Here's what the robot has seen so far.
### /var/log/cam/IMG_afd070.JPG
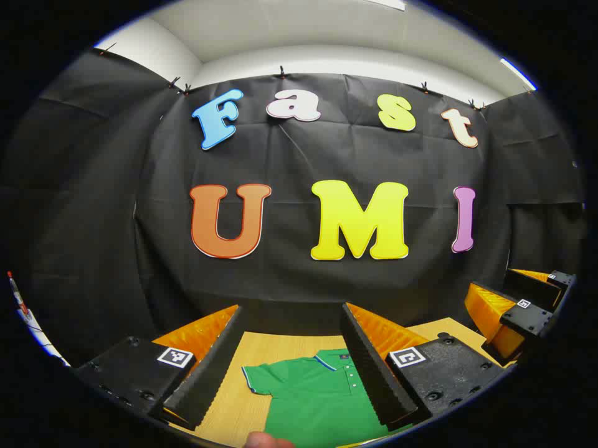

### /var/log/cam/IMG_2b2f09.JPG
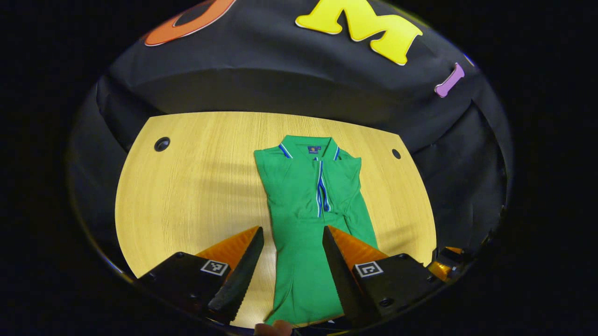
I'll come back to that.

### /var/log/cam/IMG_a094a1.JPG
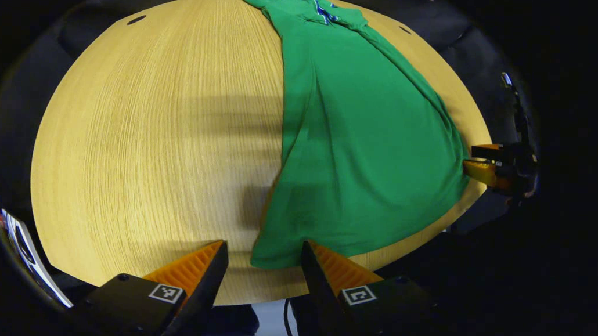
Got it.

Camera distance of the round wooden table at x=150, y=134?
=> 11.9 cm
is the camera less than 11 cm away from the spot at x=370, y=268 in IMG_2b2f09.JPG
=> yes
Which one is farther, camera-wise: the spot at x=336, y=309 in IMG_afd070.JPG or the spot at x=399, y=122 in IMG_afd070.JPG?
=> the spot at x=399, y=122 in IMG_afd070.JPG
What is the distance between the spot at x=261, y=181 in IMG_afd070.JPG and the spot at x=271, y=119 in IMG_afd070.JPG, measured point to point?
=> 12.1 cm
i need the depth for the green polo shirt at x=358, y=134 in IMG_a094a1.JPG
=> 17.3 cm
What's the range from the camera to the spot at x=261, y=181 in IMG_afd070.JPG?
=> 25.2 cm
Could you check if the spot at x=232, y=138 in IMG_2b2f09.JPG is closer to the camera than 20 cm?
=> no
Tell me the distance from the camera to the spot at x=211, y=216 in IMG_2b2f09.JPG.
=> 26.1 cm
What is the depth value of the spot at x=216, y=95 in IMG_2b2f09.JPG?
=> 30.0 cm
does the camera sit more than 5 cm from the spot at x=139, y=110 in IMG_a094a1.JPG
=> yes
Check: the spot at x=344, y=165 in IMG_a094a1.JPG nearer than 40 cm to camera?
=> yes
